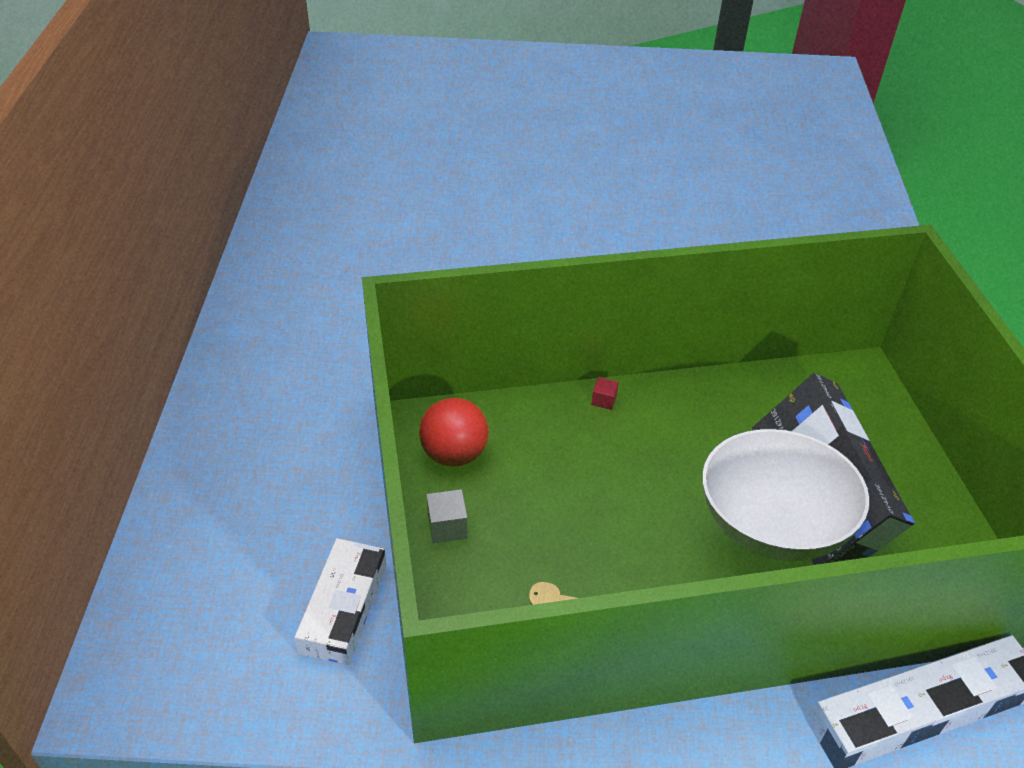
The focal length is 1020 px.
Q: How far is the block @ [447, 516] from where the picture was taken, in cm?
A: 96.5 centimetres
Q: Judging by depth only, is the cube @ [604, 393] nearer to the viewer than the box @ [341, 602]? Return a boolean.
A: false
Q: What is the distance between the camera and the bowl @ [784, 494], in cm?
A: 97.8 centimetres
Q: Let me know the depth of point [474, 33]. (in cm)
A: 322.3 centimetres
